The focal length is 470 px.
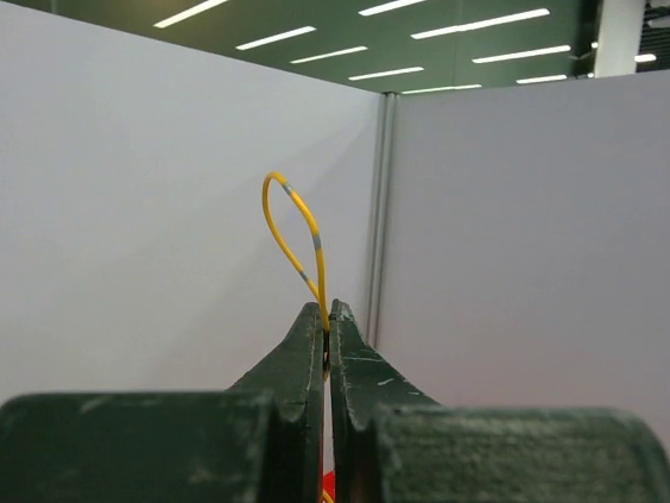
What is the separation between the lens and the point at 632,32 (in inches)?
140.14

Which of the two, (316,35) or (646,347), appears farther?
(316,35)

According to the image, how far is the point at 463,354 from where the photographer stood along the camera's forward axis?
3.227ft

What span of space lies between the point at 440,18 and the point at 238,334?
2.81 m

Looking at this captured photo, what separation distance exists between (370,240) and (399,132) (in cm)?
26.6

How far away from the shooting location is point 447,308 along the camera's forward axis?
1010mm

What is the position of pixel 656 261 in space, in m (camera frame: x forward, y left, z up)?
(0.742, -0.512, -0.015)

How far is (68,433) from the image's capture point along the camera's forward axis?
0.03 metres

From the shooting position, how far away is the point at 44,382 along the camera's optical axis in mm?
650

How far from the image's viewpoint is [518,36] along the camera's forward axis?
3111 mm

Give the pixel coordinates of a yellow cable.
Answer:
(292,232)

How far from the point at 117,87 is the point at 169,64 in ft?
0.31

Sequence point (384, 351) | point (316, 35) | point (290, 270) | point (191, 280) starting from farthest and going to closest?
point (316, 35)
point (384, 351)
point (290, 270)
point (191, 280)

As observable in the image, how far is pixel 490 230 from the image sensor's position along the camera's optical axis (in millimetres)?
940

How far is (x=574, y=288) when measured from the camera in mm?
828

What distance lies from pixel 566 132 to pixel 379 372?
888mm

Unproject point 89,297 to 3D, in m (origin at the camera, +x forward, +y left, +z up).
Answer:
(0.679, 0.365, -0.069)

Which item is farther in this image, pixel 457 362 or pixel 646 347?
pixel 457 362
